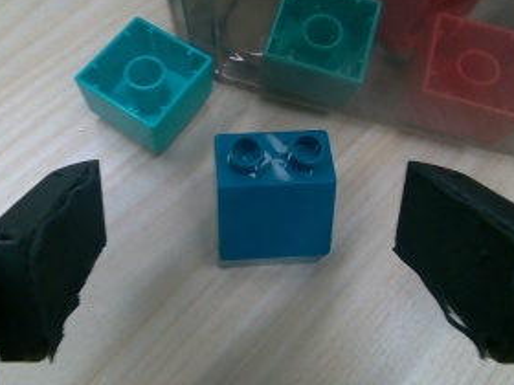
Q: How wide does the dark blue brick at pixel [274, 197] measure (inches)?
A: About 1.2 inches
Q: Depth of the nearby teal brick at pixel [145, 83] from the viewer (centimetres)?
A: About 13.6 centimetres
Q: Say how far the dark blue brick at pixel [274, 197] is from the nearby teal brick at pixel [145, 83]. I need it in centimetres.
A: About 6.2 centimetres
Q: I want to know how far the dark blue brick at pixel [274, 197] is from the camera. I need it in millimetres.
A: About 104 millimetres
